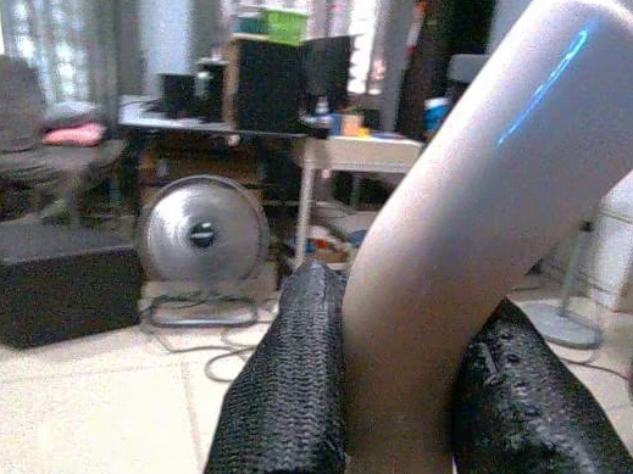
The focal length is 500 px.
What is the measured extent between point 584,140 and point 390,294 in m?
0.032

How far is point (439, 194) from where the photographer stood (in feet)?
0.219

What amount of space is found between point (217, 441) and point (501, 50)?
0.069m

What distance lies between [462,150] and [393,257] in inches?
0.69

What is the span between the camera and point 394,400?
0.239 feet

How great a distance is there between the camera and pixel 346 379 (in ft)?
0.245

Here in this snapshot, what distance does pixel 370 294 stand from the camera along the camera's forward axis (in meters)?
0.072

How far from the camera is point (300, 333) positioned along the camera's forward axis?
0.070 meters

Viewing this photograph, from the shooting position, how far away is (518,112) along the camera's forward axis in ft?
0.205

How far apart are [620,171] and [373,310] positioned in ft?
0.127

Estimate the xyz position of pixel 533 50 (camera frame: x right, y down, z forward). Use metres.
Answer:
(0.028, -0.024, 0.063)

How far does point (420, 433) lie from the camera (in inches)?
2.95

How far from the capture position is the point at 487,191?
2.52 inches

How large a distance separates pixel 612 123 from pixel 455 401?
44 mm

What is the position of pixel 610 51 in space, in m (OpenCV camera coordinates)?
(0.037, -0.023, 0.060)

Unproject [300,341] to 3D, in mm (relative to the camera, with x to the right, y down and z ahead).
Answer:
(-2, 14, 67)

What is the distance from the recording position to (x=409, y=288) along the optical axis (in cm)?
6.8

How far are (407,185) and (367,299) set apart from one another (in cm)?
1.8
